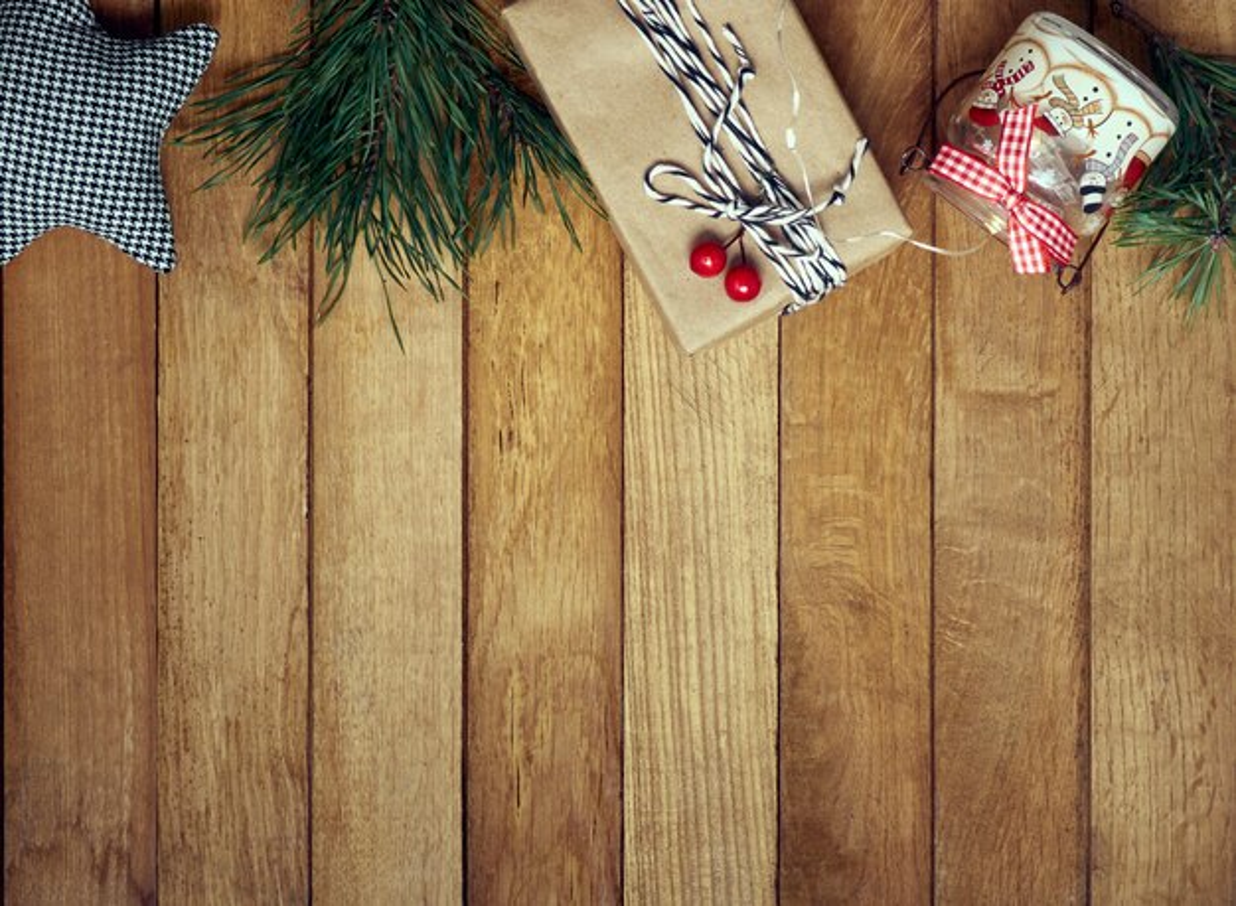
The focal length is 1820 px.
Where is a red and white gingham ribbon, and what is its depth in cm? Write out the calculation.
Position in the image: (1011, 196)
Opposite edges: (950, 145), (1051, 263)
Apparent size = √((1051 - 950)² + (263 - 145)²) = 155 px
Physical size ≈ 6.7 cm
Distance = focal length · physical size / apparent size = 1820 · 6.7 / 155 = 78.7 cm
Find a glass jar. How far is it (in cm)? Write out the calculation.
Position in the image: (1067, 125)
Opposite edges: (938, 192), (1150, 81)
Apparent size = √((1150 - 938)² + (192 - 81)²) = 239 px
Physical size ≈ 10.1 cm
Distance = focal length · physical size / apparent size = 1820 · 10.1 / 239 = 76.9 cm
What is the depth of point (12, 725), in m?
0.864
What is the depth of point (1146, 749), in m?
0.865
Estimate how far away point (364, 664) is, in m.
0.860
